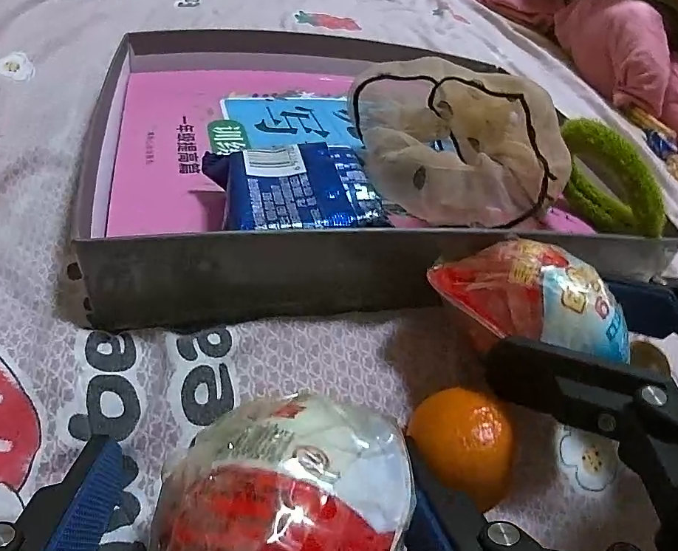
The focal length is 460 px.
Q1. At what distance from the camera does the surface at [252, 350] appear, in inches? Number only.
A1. 5.3

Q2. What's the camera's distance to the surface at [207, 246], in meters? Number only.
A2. 0.122

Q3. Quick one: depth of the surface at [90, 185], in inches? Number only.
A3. 5.5

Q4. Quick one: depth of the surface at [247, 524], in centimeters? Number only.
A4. 6.8

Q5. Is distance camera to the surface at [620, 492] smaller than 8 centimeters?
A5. no

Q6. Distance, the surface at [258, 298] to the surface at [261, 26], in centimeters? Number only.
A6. 34.3

